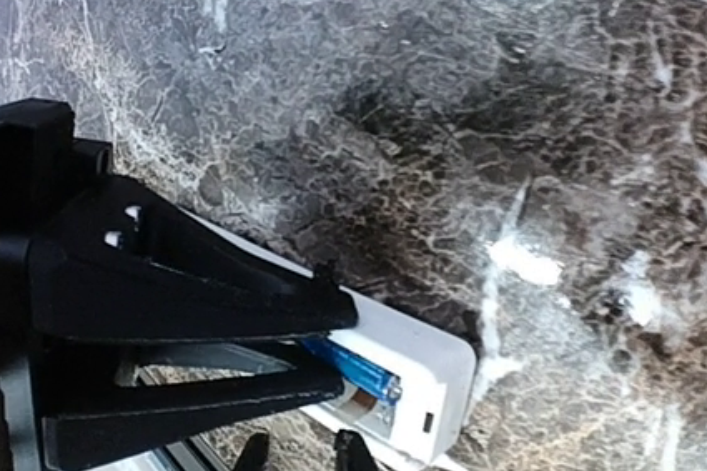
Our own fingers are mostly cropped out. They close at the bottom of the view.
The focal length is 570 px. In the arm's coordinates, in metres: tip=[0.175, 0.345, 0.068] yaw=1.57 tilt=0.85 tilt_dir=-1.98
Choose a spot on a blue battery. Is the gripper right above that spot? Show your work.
Blue battery: pixel (356, 368)
Spot straight below the gripper: (453, 364)
Offset right in the image ≈ -0.024 m
Offset up in the image ≈ -0.006 m
Image right, in the arm's axes = (cos(yaw), sin(yaw)) = (cos(1.57), sin(1.57)) = (0.001, 1.000)
Image up, in the arm's axes = (-sin(yaw), cos(yaw)) = (-1.000, 0.001)
Move = offset right * image right + offset up * image up = -0.024 * (0.001, 1.000) + (-0.006) * (-1.000, 0.001) = (0.006, -0.024) m
New position = tip + move = (0.175, 0.345) + (0.006, -0.024) = (0.181, 0.321) m
Length of the move = sqrt(0.006^2 + (-0.024)^2) = 0.025 m
Lined up (within 0.02 m)? 0.025 >= 0.02, so no
